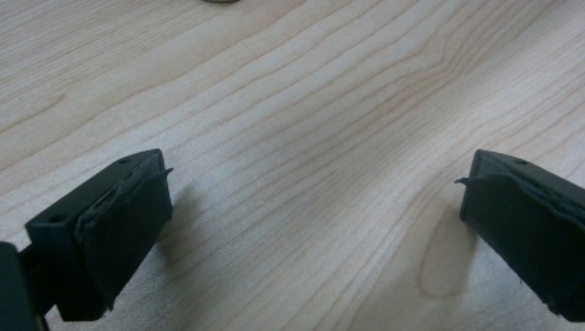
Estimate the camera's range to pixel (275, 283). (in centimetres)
8.8 cm
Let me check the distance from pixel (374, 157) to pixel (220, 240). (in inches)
2.3 in
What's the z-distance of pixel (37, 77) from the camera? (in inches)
4.5 in
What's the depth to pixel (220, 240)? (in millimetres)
92 mm
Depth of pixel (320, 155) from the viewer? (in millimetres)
104 mm
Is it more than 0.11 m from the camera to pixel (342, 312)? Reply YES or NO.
NO
